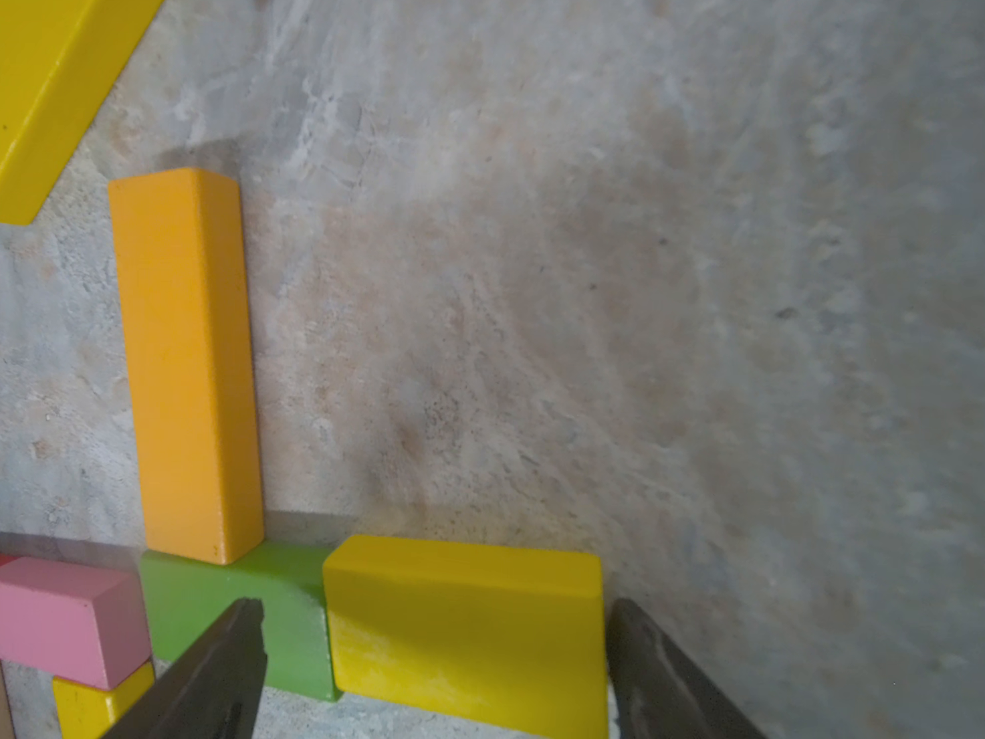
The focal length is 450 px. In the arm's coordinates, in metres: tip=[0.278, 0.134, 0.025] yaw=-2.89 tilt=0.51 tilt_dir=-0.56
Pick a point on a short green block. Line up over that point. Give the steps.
Short green block: pixel (192, 590)
Where the gripper would land: (432, 617)
Error right in the picture ≈ -0.067 m
Error up in the picture ≈ -0.009 m (as if seen from straight overhead; perspective puts the point's pixel above the landing spot)
Picture right, in the arm's axes = (cos(yaw), sin(yaw)) = (cos(-2.89), sin(-2.89)) = (-0.969, -0.249)
Picture up, in the arm's axes = (-sin(yaw), cos(yaw)) = (0.249, -0.969)
Move = error right × picture right + error up × picture up = -0.067 × (-0.969, -0.249) + (-0.009) × (0.249, -0.969) = (0.063, 0.025) m
New position = tip + move = (0.278, 0.134) + (0.063, 0.025) = (0.341, 0.159) m
Length of the move = √(0.063² + 0.025²) = 0.068 m
Lined up already (within 0.02 m)? 0.068 ≥ 0.02, so no
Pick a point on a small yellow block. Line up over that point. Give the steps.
Small yellow block: pixel (89, 709)
Where the gripper would land: (432, 617)
Error right in the picture ≈ -0.115 m
Error up in the picture ≈ -0.057 m
Picture right, in the arm's axes = (cos(yaw), sin(yaw)) = (cos(-2.89), sin(-2.89)) = (-0.969, -0.249)
Picture up, in the arm's axes = (-sin(yaw), cos(yaw)) = (0.249, -0.969)
Move = error right × picture right + error up × picture up = -0.115 × (-0.969, -0.249) + (-0.057) × (0.249, -0.969) = (0.097, 0.084) m
New position = tip + move = (0.278, 0.134) + (0.097, 0.084) = (0.375, 0.218) m
Length of the move = √(0.097² + 0.084²) = 0.128 m
Lined up already (within 0.02 m)? 0.128 ≥ 0.02, so no
